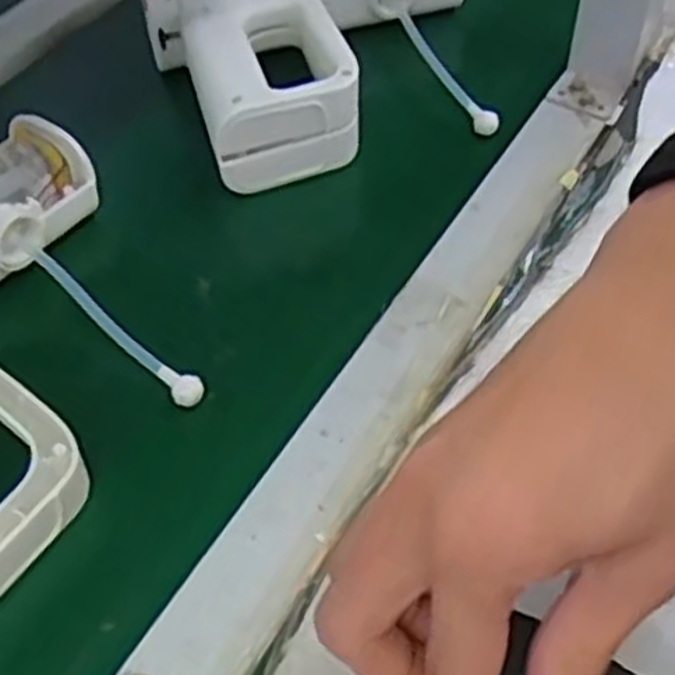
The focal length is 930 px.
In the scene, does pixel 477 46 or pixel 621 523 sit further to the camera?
pixel 477 46

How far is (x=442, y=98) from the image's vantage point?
22.21 inches

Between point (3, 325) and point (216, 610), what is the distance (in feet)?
0.598

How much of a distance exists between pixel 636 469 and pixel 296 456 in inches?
7.85

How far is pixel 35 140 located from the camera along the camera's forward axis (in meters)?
0.482

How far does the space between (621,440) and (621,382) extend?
0.050ft

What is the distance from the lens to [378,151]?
57.3 centimetres

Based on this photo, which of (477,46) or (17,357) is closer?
(17,357)

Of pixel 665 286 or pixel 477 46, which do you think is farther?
pixel 477 46

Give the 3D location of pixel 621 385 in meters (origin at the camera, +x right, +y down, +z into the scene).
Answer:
(0.071, 0.012, 0.234)

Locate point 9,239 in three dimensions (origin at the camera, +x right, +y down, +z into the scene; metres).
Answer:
(-0.159, -0.048, 0.453)

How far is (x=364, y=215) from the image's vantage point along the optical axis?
0.557 metres

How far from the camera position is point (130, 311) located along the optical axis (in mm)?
464

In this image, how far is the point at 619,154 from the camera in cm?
51.1

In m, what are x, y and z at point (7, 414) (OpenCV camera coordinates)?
(-0.138, 0.032, 0.396)

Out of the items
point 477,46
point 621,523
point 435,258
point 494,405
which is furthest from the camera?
point 477,46

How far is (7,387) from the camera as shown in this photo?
400 mm

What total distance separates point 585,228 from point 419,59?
17.3 centimetres

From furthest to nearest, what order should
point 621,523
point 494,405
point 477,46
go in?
point 477,46
point 494,405
point 621,523

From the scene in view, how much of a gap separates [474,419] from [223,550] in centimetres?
16.4

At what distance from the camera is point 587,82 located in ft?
1.810

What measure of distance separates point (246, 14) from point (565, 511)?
1.366 ft

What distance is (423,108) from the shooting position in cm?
57.1
